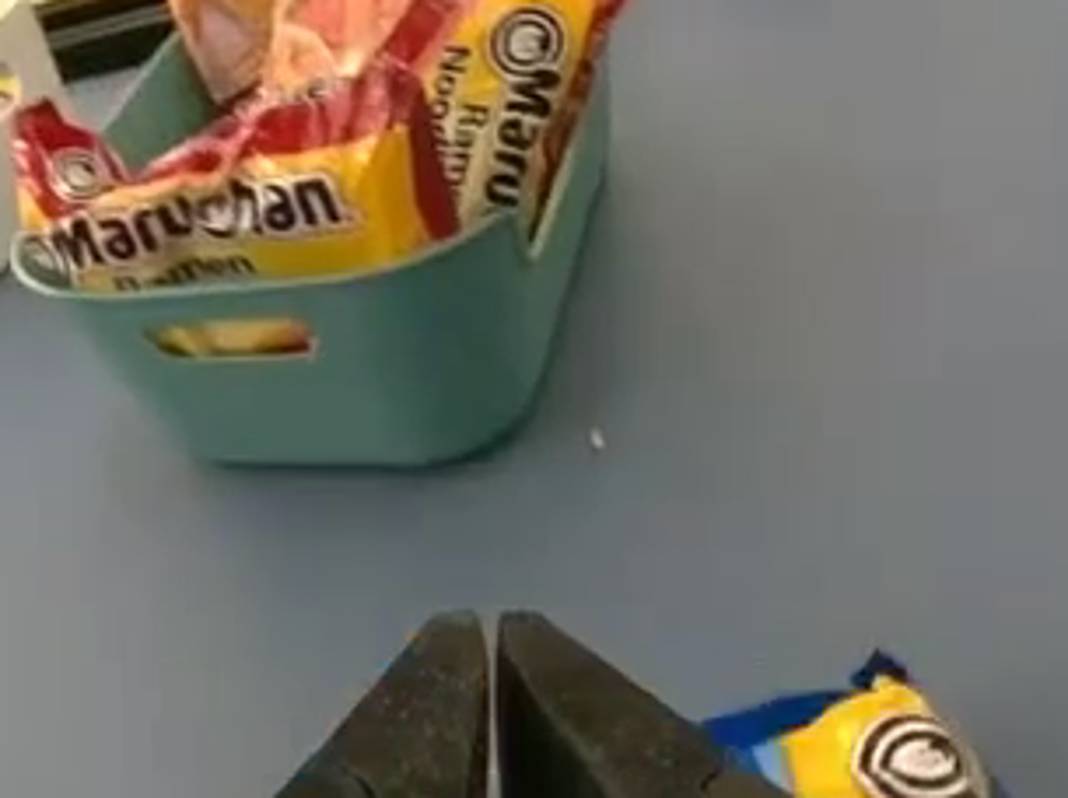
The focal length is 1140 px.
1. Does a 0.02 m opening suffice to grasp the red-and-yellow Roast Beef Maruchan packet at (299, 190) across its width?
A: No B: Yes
A
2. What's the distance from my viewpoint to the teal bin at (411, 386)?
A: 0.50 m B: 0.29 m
B
